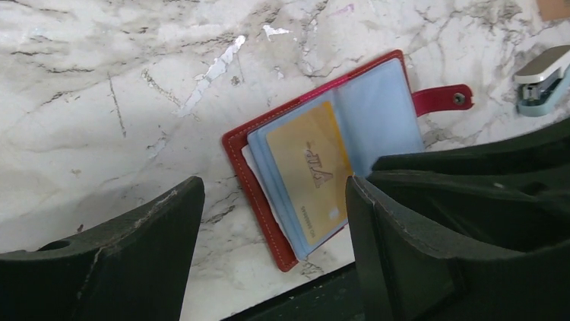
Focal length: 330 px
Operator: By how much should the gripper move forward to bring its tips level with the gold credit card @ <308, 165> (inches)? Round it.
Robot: 2
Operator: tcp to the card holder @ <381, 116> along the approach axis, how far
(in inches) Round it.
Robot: 4
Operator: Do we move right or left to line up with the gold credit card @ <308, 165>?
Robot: right
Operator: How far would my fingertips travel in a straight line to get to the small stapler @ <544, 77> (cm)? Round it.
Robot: 35
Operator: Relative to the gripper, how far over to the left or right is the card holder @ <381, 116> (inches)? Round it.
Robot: right by 3
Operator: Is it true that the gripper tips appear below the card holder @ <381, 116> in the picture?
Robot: yes
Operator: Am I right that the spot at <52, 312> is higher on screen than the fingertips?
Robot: no
